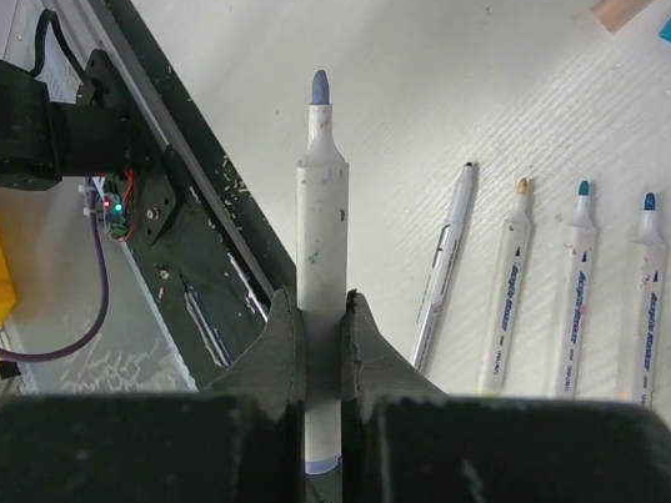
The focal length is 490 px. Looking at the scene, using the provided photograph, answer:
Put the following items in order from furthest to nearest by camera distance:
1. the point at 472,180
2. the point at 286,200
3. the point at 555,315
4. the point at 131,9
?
the point at 131,9 > the point at 286,200 > the point at 472,180 > the point at 555,315

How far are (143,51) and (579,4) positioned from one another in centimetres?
36.8

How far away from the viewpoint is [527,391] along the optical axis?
0.241 meters

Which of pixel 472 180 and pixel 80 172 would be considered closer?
pixel 472 180

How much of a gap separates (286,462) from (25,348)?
769 mm

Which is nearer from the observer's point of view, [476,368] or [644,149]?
[644,149]

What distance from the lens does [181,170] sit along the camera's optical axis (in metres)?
0.402

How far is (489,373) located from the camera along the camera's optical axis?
0.244 metres

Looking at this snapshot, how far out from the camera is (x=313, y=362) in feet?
0.299

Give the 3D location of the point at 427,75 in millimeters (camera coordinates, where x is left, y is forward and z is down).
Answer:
(-49, 256, -93)

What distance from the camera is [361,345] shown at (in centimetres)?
10.0

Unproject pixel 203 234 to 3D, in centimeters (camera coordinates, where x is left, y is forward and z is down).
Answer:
(10.7, 39.2, -1.4)

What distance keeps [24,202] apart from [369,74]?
0.556m

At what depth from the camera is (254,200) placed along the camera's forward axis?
14.28 inches

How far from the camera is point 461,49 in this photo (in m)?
0.243

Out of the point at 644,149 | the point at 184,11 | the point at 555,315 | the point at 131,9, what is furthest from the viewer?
the point at 131,9

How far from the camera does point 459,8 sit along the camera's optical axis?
24.2 centimetres

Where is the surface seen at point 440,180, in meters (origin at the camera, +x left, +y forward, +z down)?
(-0.056, 0.258, -0.038)

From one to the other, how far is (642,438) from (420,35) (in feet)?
0.848

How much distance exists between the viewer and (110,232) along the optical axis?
453 millimetres

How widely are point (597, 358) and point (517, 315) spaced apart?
3.9 centimetres

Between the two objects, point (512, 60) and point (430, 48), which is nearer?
point (512, 60)
